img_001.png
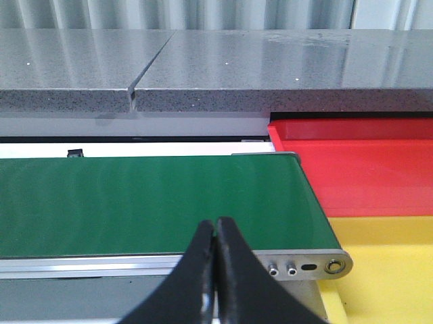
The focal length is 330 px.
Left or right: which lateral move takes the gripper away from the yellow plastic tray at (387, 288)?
left
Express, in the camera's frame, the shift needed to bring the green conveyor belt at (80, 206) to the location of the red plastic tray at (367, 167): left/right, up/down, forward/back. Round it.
right by 0.34 m, then up by 0.03 m, then forward by 0.19 m
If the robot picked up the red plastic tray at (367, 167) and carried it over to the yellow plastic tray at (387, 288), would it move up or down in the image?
down
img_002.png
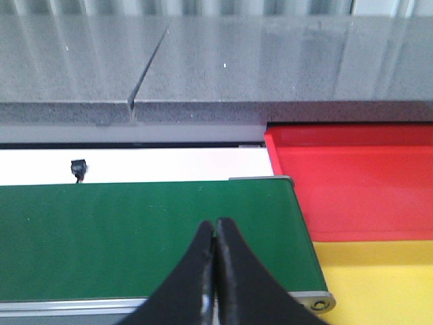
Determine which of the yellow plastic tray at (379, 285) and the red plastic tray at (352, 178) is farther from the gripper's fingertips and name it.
the red plastic tray
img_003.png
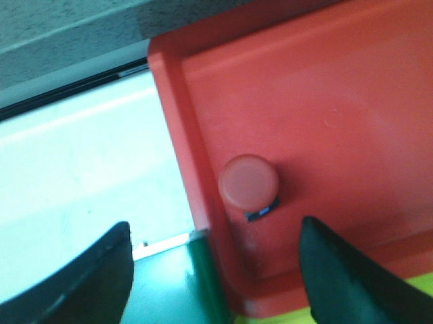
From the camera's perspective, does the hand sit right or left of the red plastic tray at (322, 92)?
left
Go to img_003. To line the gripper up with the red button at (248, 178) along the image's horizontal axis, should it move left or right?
right
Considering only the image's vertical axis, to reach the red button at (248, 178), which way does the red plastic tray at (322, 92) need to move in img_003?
down
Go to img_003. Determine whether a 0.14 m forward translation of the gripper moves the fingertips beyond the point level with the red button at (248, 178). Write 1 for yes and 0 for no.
1
